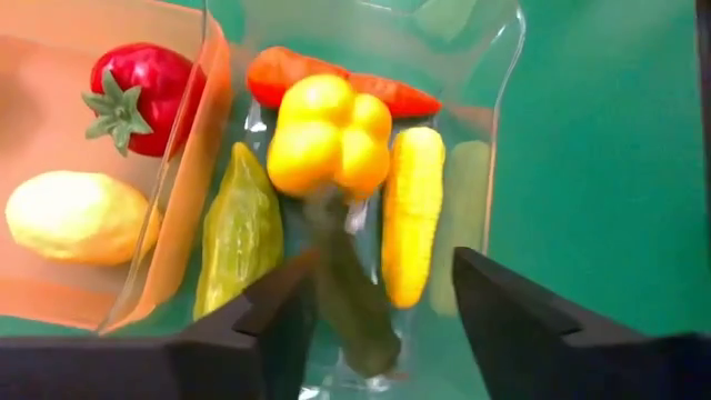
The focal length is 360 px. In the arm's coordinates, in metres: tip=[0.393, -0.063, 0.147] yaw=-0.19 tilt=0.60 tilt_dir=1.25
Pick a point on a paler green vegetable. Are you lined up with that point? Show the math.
Paler green vegetable: pixel (241, 232)
Spot straight below the gripper: (357, 280)
Error right in the picture ~ -0.068 m
Error up in the picture ~ 0.026 m
Picture right, in the arm's axes = (cos(yaw), sin(yaw)) = (cos(-0.19), sin(-0.19)) = (0.982, -0.189)
Picture up, in the arm's axes = (-sin(yaw), cos(yaw)) = (0.189, 0.982)
Move = error right * picture right + error up * picture up = -0.068 * (0.982, -0.189) + 0.026 * (0.189, 0.982) = (-0.062, 0.038) m
Goal = tip + move = (0.393, -0.063) + (-0.062, 0.038) = (0.331, -0.025) m
Distance to move = sqrt((-0.062)**2 + 0.038**2) = 0.073 m
Lined up (within 0.02 m)? 0.073 >= 0.02, so no
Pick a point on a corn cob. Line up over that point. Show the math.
Corn cob: pixel (411, 211)
Spot straight below the gripper: (357, 280)
Error right in the picture ~ 0.033 m
Error up in the picture ~ 0.043 m
Picture right, in the arm's axes = (cos(yaw), sin(yaw)) = (cos(-0.19), sin(-0.19)) = (0.982, -0.189)
Picture up, in the arm's axes = (-sin(yaw), cos(yaw)) = (0.189, 0.982)
Move = error right * picture right + error up * picture up = 0.033 * (0.982, -0.189) + 0.043 * (0.189, 0.982) = (0.041, 0.036) m
Goal = tip + move = (0.393, -0.063) + (0.041, 0.036) = (0.434, -0.027) m
Distance to move = sqrt(0.041**2 + 0.036**2) = 0.055 m
Lined up already (within 0.02 m)? 0.055 >= 0.02, so no
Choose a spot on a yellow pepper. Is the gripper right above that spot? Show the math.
Yellow pepper: pixel (328, 133)
Spot straight below the gripper: (357, 280)
Error right in the picture ~ -0.020 m
Error up in the picture ~ 0.072 m
Picture right, in the arm's axes = (cos(yaw), sin(yaw)) = (cos(-0.19), sin(-0.19)) = (0.982, -0.189)
Picture up, in the arm's axes = (-sin(yaw), cos(yaw)) = (0.189, 0.982)
Move = error right * picture right + error up * picture up = -0.020 * (0.982, -0.189) + 0.072 * (0.189, 0.982) = (-0.006, 0.074) m
Goal = tip + move = (0.393, -0.063) + (-0.006, 0.074) = (0.387, 0.011) m
Distance to move = sqrt((-0.006)**2 + 0.074**2) = 0.074 m
Lined up (within 0.02 m)? 0.074 >= 0.02, so no
